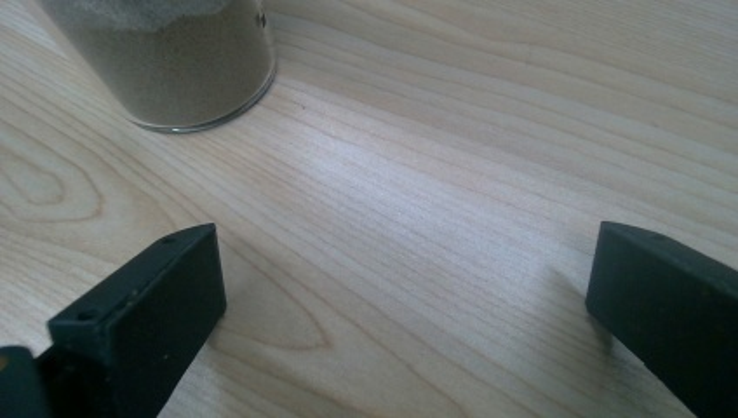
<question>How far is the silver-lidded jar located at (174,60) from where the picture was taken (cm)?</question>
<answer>14.7 cm.</answer>
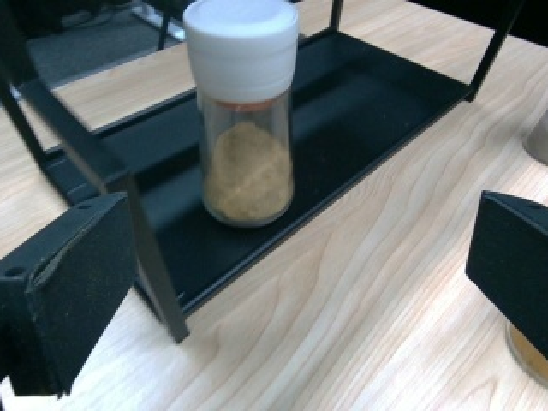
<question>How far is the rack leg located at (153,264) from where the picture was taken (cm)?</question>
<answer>17.6 cm.</answer>
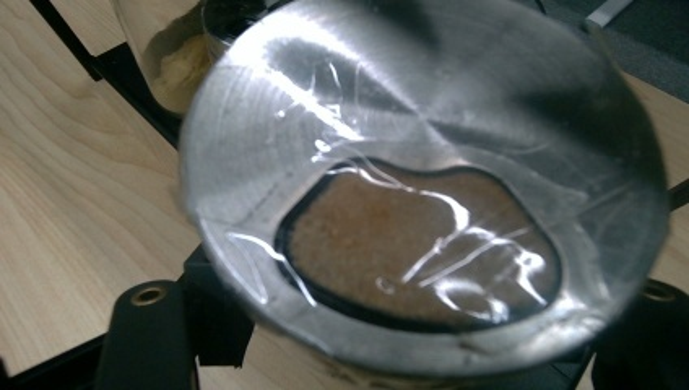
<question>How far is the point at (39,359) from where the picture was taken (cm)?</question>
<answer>18.5 cm.</answer>
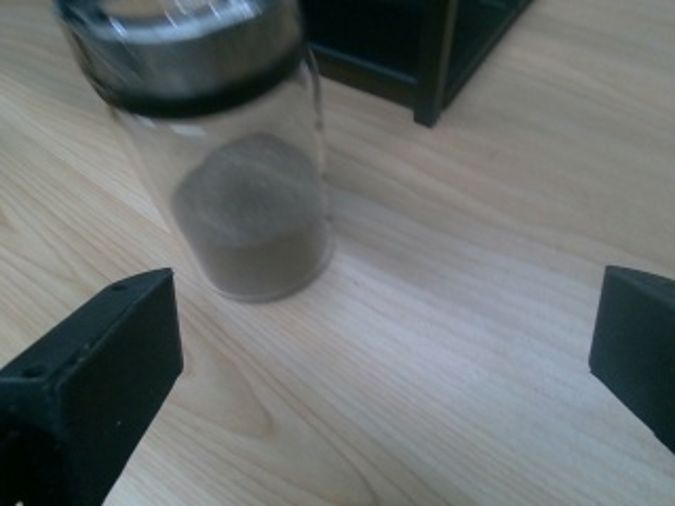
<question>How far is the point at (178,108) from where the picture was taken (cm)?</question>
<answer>12.7 cm.</answer>
